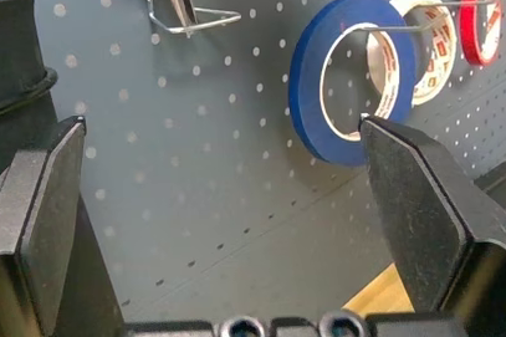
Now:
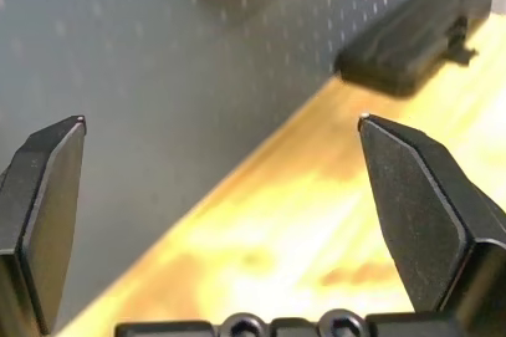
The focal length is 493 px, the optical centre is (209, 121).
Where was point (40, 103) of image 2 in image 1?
[153, 261]
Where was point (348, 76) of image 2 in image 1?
hidden
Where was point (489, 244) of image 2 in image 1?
on the gripper
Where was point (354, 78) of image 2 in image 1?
hidden
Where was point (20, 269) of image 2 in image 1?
on the gripper
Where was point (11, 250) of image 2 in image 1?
on the gripper
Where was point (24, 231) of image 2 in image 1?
on the gripper
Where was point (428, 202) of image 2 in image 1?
on the gripper
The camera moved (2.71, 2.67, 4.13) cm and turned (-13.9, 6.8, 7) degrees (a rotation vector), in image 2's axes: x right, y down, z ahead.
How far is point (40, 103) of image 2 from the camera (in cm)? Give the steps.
In image 1: (153, 261)
Lens distortion: small
With the camera's turn undone = (153, 261) rotated by (13.9, -6.8, -7) degrees = (106, 148)
Parallax in x = 106 - 40 = 66 px
Pixels from centre = 106 - 209 = -103 px
Depth = (focal length * move right - pixels from centre * move ahead) / parallax = (493 * 2.71 - (-103) * 4.13) / 66 = (1336.03 - (-425.39)) / 66 = 1761.42 / 66 = 26.7 cm
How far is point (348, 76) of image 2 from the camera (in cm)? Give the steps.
In image 1: hidden, so can't triangulate
Depth ≈ 52.1 cm
